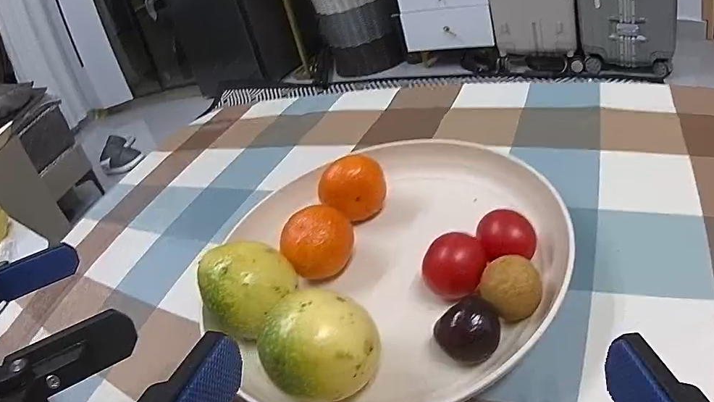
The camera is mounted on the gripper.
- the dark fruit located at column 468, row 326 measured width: 3 centimeters
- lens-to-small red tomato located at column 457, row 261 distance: 20 centimeters
